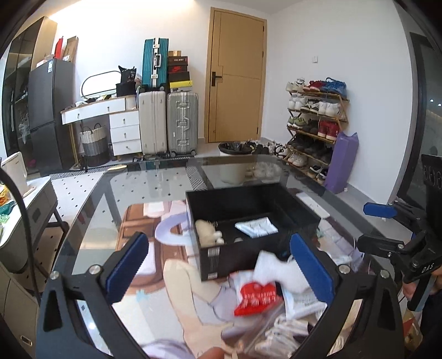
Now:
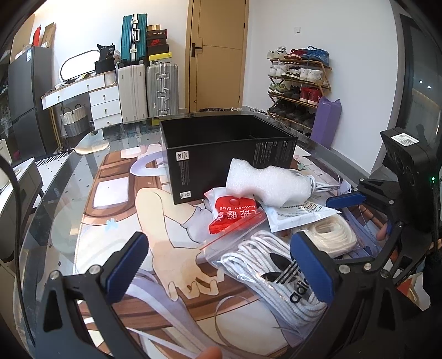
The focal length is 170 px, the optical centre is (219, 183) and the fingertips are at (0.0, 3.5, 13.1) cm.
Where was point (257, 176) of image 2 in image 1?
[282, 269]
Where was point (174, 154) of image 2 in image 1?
[206, 250]
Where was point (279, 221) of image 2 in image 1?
[295, 311]
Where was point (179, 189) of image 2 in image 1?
[208, 272]
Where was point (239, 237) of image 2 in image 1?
[263, 325]
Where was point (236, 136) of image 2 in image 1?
[261, 204]
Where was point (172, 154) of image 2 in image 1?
[204, 251]
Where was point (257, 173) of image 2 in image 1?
[281, 266]
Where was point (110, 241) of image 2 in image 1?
[142, 312]
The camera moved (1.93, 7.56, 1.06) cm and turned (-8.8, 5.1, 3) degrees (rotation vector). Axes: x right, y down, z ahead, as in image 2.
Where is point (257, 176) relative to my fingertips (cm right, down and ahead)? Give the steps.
Same point in image 1: (282, 269)
Lens distortion: too large to triangulate
Depth ~ 17.5 cm
Right of the camera = (x - centre x) * depth / focal length = (257 - 219) * 17.5 / 170 = 3.9 cm
Down from the camera = (y - centre y) * depth / focal length = (176 - 183) * 17.5 / 170 = -0.7 cm
Offset = (right, down, depth) - fingertips = (3.9, -0.7, 17.5) - (0.0, 3.5, 13.1) = (3.9, -4.2, 4.4) cm
Between the fingers? no
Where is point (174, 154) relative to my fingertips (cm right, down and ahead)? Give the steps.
Same point in image 1: (206, 250)
Lens distortion: too large to triangulate
Depth ~ 16.5 cm
Right of the camera ~ -4.6 cm
Down from the camera ~ -3.0 cm
Offset = (right, down, depth) - fingertips = (-4.6, -3.0, 16.5) - (0.0, 3.5, 13.1) = (-4.6, -6.5, 3.4) cm
Between the fingers? no
